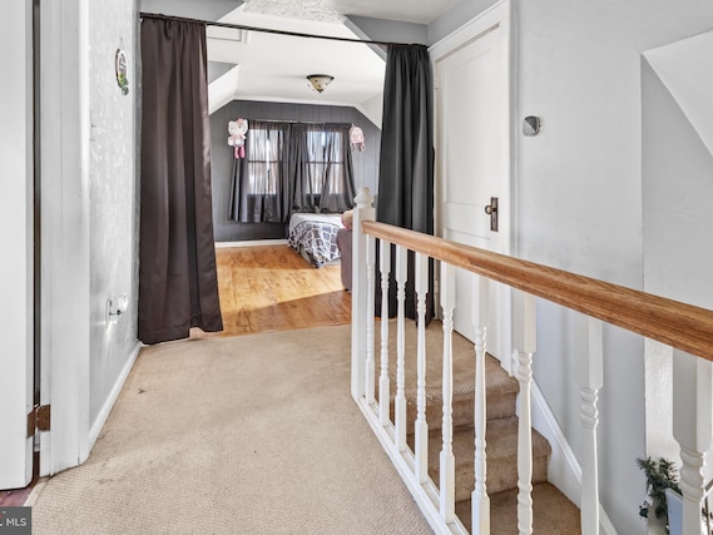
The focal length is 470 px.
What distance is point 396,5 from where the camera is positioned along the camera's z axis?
302 cm

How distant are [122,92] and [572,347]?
2476mm

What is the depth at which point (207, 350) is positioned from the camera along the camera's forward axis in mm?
2852

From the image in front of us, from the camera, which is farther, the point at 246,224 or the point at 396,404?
the point at 246,224

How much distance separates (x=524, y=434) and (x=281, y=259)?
565 cm

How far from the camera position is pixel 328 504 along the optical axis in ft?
4.98

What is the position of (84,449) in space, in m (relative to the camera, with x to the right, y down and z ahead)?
(-1.00, 0.66, 1.69)

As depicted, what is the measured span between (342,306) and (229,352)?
1394 mm

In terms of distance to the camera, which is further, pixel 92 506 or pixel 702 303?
pixel 702 303

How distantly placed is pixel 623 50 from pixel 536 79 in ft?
1.67

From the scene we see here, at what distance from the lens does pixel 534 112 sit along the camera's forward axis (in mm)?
2351

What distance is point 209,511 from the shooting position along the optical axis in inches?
57.4

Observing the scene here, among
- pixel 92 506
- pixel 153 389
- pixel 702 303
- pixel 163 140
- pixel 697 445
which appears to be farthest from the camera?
pixel 163 140

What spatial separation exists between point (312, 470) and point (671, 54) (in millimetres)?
1925

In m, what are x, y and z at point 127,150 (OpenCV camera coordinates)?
(-1.22, -0.62, 2.46)

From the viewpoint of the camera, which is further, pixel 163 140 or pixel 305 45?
pixel 305 45

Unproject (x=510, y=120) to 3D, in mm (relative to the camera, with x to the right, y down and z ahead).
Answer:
(815, -777, 2494)

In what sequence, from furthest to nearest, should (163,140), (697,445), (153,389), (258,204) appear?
1. (258,204)
2. (163,140)
3. (153,389)
4. (697,445)

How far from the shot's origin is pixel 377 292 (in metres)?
3.38

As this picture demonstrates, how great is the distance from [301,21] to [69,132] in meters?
2.55

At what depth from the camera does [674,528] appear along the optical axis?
1.67 meters

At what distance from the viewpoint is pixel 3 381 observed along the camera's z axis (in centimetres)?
153

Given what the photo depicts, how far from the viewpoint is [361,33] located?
3.23 meters
